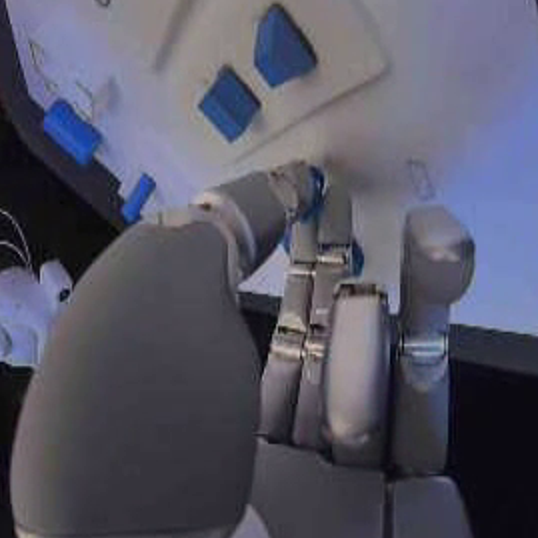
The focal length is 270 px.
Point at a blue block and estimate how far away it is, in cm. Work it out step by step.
Location: (285, 53)
Edge pixels: (261, 22), (297, 77)
Size in the image = √((297 − 261)² + (77 − 22)²) = 66 px
Physical size ≈ 2.1 cm
Depth = focal length × physical size / size in the image = 270 × 2.1 / 66 = 8.6 cm
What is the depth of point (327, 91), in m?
0.093
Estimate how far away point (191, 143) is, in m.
0.185
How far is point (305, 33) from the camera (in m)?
0.080
